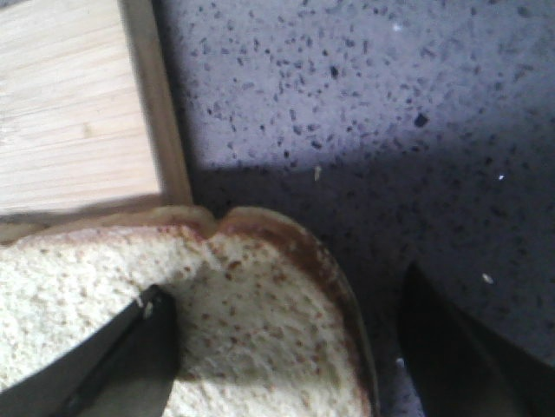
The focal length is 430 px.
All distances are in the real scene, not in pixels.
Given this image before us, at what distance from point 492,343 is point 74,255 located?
4.32 inches

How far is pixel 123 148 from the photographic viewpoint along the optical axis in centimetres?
13.3

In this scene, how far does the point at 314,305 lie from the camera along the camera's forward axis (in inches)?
4.13

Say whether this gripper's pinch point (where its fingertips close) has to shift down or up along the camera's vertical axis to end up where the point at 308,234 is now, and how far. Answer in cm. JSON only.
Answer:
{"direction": "up", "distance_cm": 2.2}

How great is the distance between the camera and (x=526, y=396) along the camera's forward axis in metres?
0.064

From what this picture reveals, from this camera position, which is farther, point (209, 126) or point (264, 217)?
point (209, 126)

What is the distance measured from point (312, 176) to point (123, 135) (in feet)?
0.195

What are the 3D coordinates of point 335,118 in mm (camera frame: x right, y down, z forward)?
(18, -23, 125)

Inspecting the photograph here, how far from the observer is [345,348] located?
0.348 ft

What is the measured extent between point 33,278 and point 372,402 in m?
0.107

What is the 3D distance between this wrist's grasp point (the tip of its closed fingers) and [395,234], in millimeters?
40

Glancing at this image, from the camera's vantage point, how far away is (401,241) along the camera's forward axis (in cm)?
12.6

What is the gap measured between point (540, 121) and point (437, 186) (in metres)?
0.029

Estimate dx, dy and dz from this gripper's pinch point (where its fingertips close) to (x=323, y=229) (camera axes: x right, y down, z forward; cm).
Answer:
(1.2, -2.2, 1.7)

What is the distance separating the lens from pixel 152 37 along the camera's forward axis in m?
0.133

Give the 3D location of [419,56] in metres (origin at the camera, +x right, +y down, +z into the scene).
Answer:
(0.038, -0.038, 0.115)

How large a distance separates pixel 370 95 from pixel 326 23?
0.024 metres

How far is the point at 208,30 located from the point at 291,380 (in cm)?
10.5

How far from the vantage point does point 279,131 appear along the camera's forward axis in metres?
0.132

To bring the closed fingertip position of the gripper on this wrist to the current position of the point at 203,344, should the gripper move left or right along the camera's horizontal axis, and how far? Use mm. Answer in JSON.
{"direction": "left", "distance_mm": 22}

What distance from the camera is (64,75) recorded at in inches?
5.31

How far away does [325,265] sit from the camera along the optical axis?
108 mm

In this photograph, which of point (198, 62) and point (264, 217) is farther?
point (198, 62)

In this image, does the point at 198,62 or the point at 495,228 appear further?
the point at 198,62

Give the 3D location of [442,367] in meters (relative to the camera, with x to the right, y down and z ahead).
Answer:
(0.034, 0.034, 0.088)
